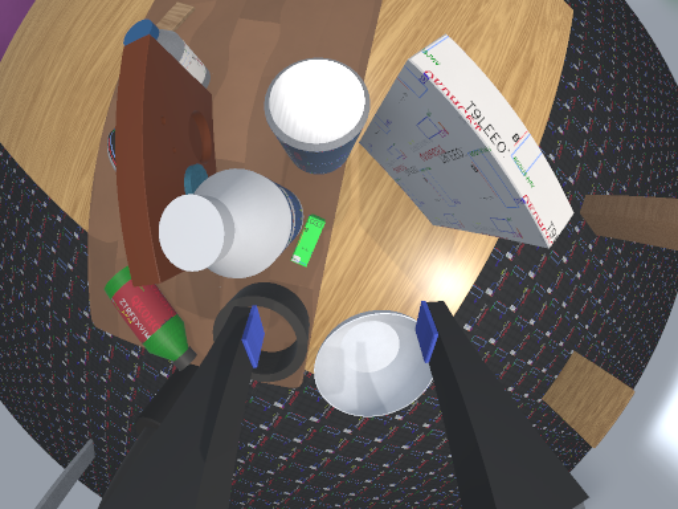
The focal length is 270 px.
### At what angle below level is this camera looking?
80°

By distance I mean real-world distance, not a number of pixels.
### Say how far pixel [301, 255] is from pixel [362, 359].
0.164 m

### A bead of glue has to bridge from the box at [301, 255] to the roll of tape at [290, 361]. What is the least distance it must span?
0.045 m

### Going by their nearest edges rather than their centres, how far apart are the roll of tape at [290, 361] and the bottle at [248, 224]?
0.038 m

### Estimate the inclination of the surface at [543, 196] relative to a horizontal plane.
0°

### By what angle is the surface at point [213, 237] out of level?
0°

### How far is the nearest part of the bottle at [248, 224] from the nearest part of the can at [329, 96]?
0.024 m

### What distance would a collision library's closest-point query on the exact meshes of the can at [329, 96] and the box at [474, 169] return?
0.008 m

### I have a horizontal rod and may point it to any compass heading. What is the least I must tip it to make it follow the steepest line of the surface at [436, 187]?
90°

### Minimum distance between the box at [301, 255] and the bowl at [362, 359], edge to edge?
0.066 m

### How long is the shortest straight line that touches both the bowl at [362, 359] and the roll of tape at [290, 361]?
0.010 m

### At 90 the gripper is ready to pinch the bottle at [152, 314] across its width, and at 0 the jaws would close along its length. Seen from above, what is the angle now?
55°

